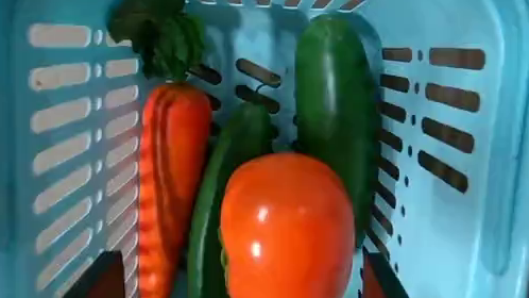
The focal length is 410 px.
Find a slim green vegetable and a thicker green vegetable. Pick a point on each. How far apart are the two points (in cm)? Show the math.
Slim green vegetable: at (212, 264), depth ~ 25.7 cm
Thicker green vegetable: at (334, 95), depth ~ 24.6 cm
Offset in the image plane ~ 12.9 cm
Depth offset = 25.7 - 24.6 = 1.1 cm
Straight-line distance = sqrt(offset in the image plane**2 + depth offset**2) = sqrt(12.9**2 + 1.1**2) = 12.9 cm
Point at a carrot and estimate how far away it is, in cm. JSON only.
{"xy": [170, 186], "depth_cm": 25.2}
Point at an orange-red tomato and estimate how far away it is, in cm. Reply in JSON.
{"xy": [289, 239], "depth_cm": 19.0}
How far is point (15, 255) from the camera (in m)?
0.153
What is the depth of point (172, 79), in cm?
25.7
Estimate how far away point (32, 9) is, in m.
0.147
